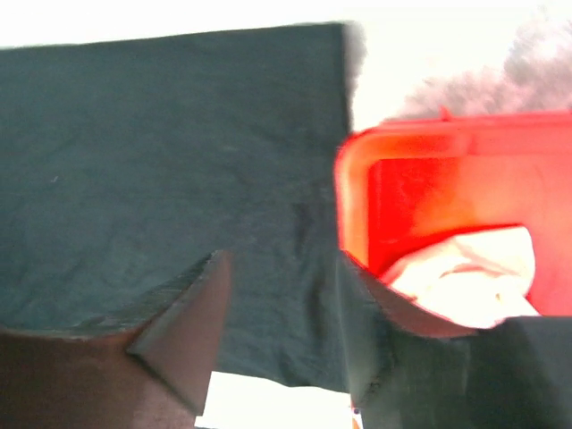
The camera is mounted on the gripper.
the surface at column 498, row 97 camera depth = 8.4 inches
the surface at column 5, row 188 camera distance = 13.2 inches
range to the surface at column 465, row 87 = 8.5 inches
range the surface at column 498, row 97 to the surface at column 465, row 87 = 0.8 inches
